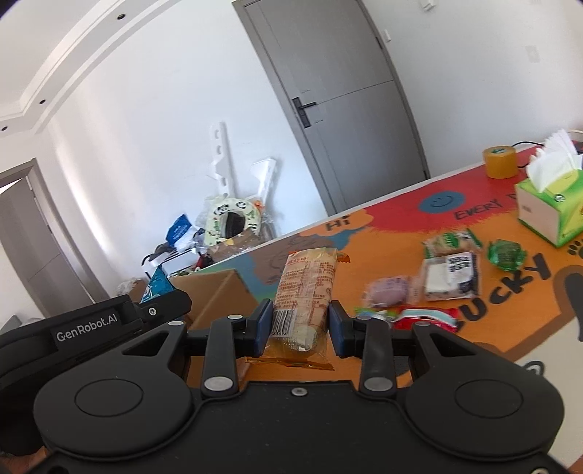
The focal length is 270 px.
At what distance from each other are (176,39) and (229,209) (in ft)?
4.624

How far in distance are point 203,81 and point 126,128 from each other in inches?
30.12

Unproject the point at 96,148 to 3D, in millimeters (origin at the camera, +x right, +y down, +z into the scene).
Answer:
(-1802, -811, 1814)

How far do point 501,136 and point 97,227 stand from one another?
122.90 inches

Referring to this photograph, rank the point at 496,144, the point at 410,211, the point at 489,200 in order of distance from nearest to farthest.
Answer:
the point at 489,200, the point at 410,211, the point at 496,144

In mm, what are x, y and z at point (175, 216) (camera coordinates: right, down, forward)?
(-1024, -199, 2077)

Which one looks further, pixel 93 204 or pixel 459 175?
pixel 93 204

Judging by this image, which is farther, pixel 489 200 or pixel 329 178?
pixel 329 178

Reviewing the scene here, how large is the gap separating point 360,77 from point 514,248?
5.948 feet

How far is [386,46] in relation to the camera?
4.869ft

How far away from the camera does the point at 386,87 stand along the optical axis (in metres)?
1.645

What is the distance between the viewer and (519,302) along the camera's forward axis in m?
0.207

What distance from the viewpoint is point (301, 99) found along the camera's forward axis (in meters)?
1.707

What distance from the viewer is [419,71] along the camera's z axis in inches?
49.68

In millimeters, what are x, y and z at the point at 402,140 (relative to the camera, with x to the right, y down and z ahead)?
(755, -729, 1804)

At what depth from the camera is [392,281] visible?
0.980 ft

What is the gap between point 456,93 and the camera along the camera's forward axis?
101.8cm

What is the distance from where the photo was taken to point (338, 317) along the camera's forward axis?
0.109 metres

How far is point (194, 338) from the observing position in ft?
0.283

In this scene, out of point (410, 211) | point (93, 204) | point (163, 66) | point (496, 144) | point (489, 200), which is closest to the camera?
point (489, 200)

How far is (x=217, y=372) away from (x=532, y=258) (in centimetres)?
35.1

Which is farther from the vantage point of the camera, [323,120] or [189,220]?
[189,220]

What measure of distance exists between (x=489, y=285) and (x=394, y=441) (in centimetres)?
28.5
